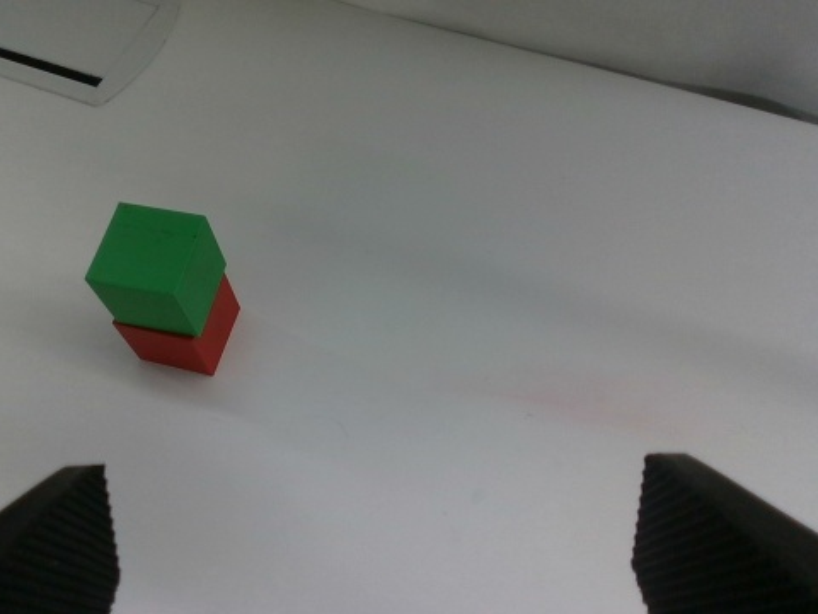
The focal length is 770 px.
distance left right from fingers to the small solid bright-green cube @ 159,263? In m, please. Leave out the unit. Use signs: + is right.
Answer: -0.107
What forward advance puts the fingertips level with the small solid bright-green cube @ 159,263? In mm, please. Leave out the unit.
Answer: 281
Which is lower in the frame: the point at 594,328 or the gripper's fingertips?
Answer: the gripper's fingertips
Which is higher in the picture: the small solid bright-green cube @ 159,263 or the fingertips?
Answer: the small solid bright-green cube @ 159,263
